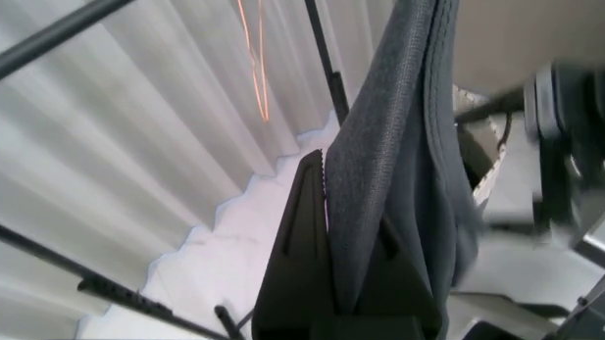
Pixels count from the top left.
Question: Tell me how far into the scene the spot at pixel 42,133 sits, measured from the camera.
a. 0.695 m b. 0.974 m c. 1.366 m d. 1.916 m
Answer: b

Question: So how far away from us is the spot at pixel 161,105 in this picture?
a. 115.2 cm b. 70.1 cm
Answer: a

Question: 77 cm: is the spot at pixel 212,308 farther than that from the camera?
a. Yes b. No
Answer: a

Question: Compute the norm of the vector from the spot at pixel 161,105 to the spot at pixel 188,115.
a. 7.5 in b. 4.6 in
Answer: b

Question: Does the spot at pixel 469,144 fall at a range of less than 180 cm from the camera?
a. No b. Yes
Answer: b

